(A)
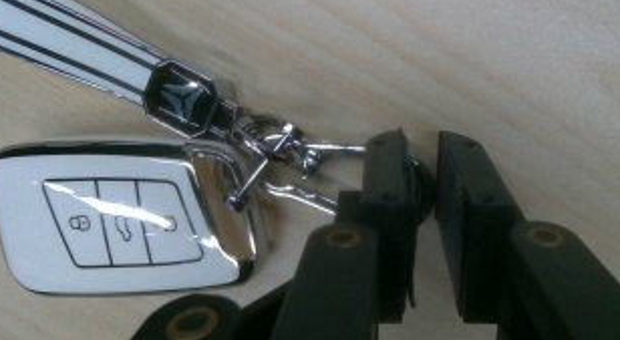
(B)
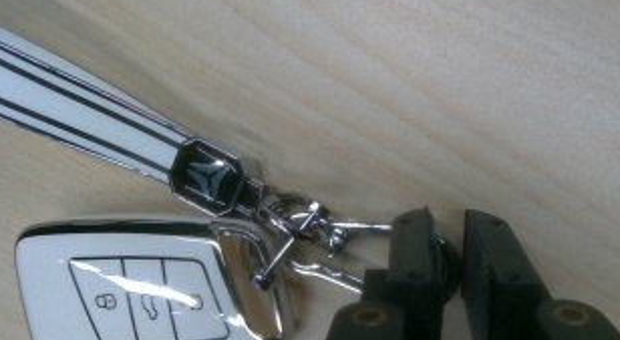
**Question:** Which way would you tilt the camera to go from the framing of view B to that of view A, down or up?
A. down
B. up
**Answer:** A. down

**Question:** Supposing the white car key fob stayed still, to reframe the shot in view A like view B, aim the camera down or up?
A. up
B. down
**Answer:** A. up

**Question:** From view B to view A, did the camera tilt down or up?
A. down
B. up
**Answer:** A. down

